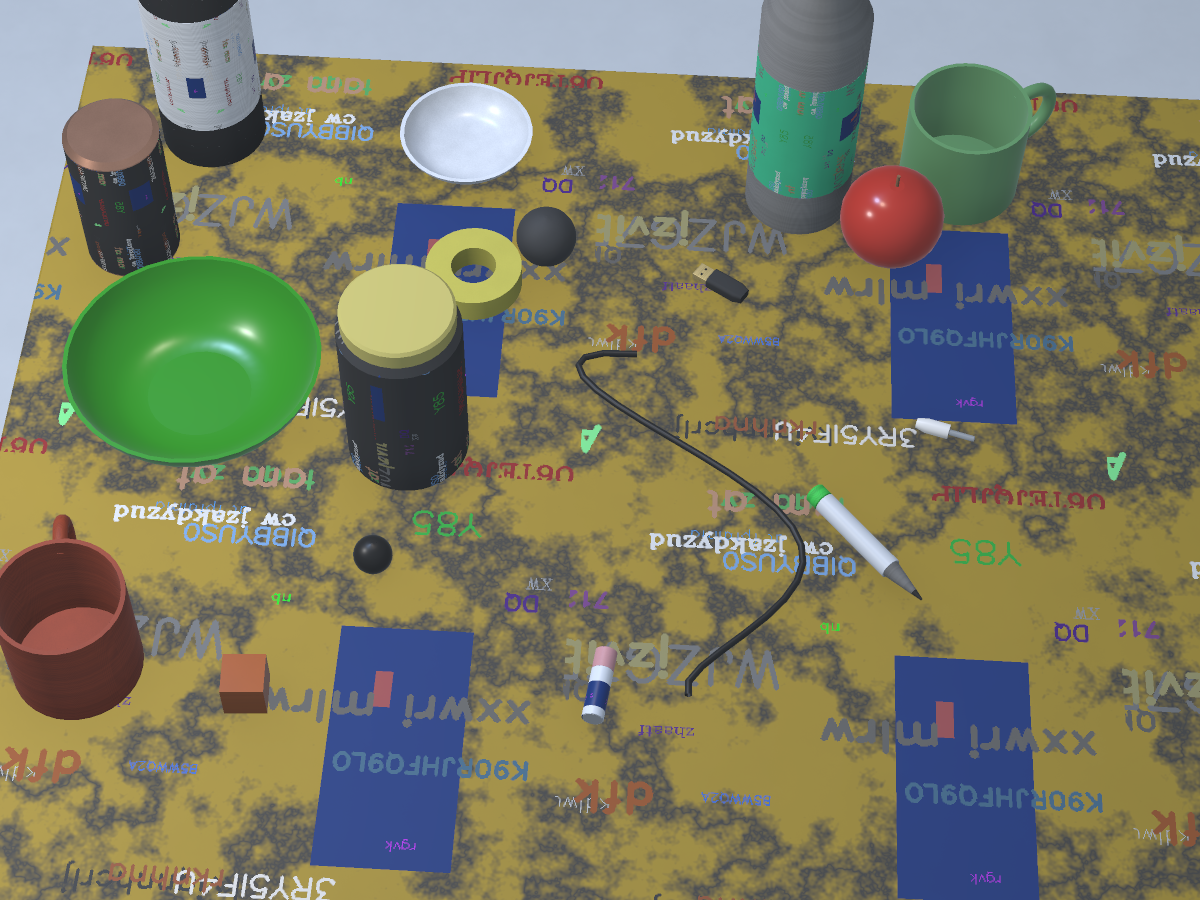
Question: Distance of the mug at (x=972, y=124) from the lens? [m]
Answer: 1.87 m

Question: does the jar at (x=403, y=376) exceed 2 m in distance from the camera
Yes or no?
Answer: no

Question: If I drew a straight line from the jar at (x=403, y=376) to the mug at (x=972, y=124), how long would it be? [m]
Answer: 0.53 m

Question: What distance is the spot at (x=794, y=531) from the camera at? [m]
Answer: 1.68 m

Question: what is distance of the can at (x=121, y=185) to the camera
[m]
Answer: 1.71 m

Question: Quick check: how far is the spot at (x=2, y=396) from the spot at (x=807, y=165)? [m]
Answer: 1.15 m

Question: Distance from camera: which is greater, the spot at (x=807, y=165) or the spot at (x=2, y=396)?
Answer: the spot at (x=2, y=396)

